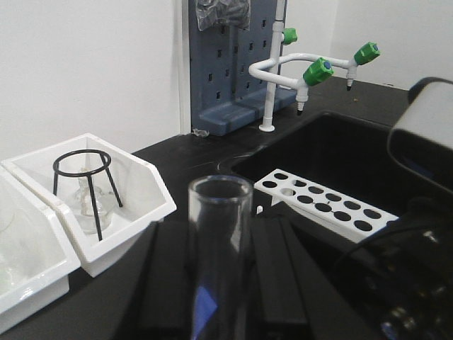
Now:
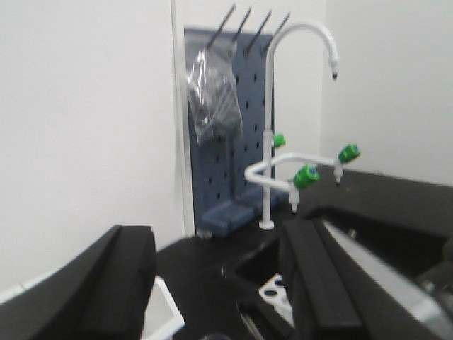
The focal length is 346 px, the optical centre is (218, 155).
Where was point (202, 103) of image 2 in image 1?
out of view
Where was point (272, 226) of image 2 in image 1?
[272, 129]
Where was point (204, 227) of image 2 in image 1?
[200, 125]
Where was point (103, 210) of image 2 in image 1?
[92, 95]
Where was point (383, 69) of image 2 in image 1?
out of view
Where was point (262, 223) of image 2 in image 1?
[262, 126]
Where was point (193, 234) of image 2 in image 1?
[189, 131]
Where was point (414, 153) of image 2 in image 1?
[431, 64]
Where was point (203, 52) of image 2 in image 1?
out of view
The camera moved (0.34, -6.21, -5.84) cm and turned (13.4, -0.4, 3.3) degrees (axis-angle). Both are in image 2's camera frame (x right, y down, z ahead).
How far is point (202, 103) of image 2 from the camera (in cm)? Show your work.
Same point in image 1: out of view, so can't triangulate
Estimated depth ≈ 86.4 cm
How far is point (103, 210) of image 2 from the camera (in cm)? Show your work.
Same point in image 1: (92, 95)
Lens distortion: small
Without the rotation = (92, 95) rotated by (-13.4, 0.4, -3.3) degrees = (95, 184)
Disparity in y = 184 - 210 = -26 px
Pixels from centre = 184 - 155 = 29 px
Depth = (focal length · move down - pixels from centre · move ahead) / disparity = (346 · (-6.21) - 29 · (-5.84)) / (-26) = (-2148.66 - (-169.36)) / (-26) = -1979.3 / (-26) = 76.1 cm
